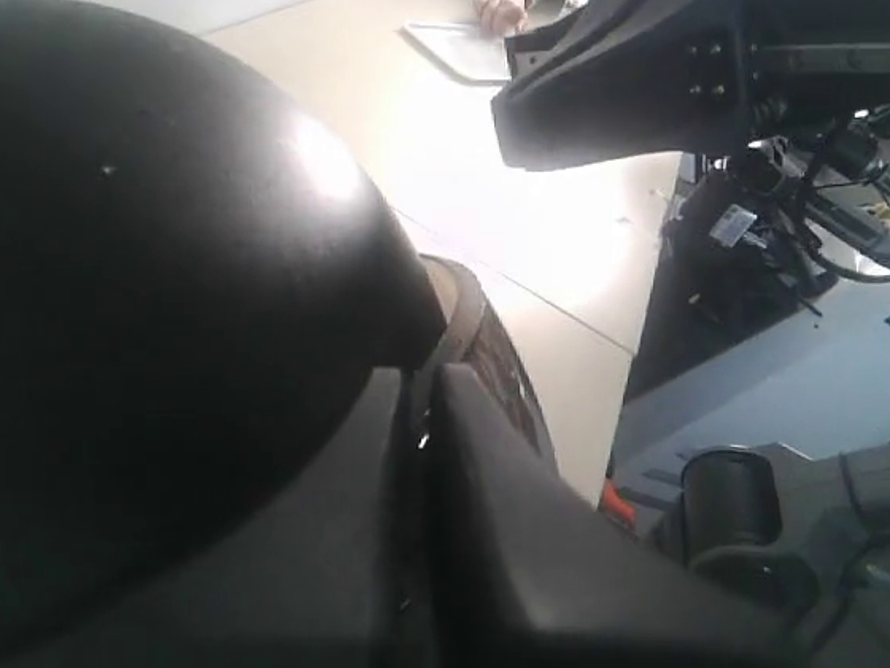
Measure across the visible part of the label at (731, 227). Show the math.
Real span ~ 6.0 cm
Endpoints: (719, 243), (745, 210)
Span in the image = sqrt((745 - 719)**2 + (243 - 210)**2) = 42 px
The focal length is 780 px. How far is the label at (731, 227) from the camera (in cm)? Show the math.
Depth = focal length * real span / span in the image = 780 * 6.0 / 42 = 111.4 cm
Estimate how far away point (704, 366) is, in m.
1.511
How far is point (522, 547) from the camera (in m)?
0.068
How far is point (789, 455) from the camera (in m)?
0.538
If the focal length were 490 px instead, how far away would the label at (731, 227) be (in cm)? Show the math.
Depth = focal length * real span / span in the image = 490 * 6.0 / 42 = 70.0 cm
